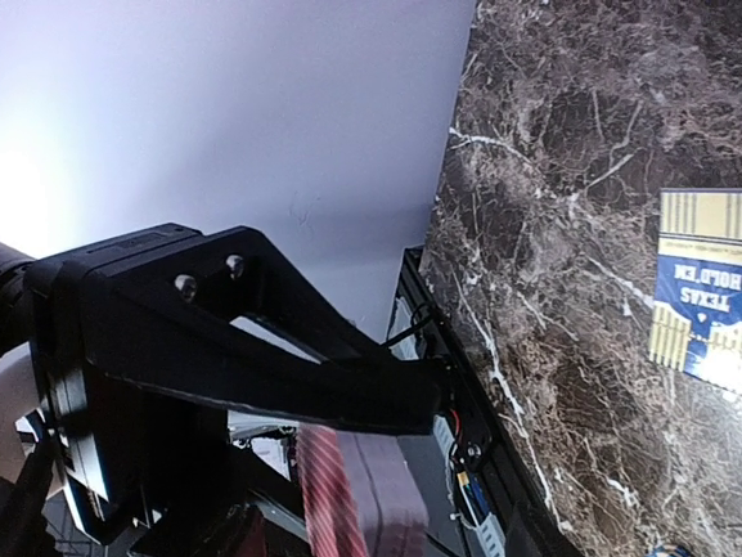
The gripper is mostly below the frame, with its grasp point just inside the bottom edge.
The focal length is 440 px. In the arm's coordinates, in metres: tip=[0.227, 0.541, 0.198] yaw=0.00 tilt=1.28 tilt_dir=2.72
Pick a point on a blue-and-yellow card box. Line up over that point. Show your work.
Blue-and-yellow card box: pixel (719, 288)
Spot straight below the gripper: (387, 533)
Error right in the picture ≈ -0.019 m (measured in the arm's xy plane; from this camera angle, the point appears right of the landing spot)
Error up in the picture ≈ 0.057 m
Picture right, in the arm's axes = (cos(yaw), sin(yaw)) = (cos(0.00), sin(0.00)) = (1.000, 0.000)
Picture up, in the arm's axes = (-sin(yaw), cos(yaw)) = (0.000, 1.000)
Move = error right · picture right + error up · picture up = -0.019 · (1.000, 0.000) + 0.057 · (0.000, 1.000) = (-0.019, 0.057) m
Target = tip + move = (0.227, 0.541) + (-0.019, 0.057) = (0.208, 0.598) m
Distance to move = √((-0.019)² + 0.057²) = 0.060 m
Lined up to begin with (within 0.02 m)? 0.060 ≥ 0.02, so no
